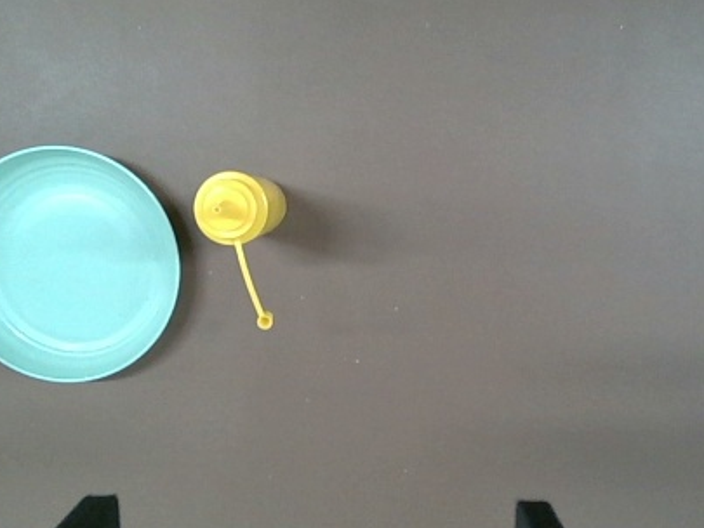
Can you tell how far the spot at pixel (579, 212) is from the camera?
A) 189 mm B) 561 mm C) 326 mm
B)

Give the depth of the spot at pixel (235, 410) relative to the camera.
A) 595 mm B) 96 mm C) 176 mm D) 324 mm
A)

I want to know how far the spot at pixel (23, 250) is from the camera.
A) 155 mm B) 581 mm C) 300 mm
B)

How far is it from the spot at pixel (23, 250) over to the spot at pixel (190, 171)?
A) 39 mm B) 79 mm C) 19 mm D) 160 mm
D)

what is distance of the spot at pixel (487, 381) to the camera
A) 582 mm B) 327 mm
A)

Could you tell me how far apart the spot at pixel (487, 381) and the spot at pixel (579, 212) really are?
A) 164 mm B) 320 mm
A)

